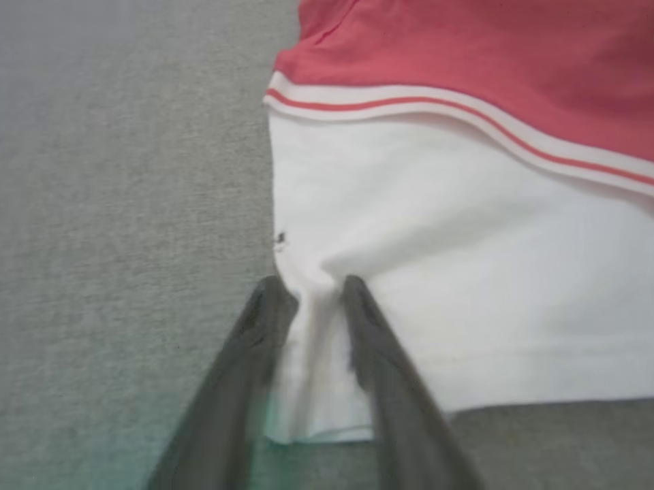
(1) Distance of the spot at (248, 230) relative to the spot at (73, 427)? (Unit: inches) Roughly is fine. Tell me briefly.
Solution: Around 3 in, point to point.
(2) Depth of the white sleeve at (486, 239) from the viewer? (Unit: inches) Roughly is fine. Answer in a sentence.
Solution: Its depth is about 4 in.
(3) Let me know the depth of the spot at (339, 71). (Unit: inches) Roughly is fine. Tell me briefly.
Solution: Maybe 5 in.
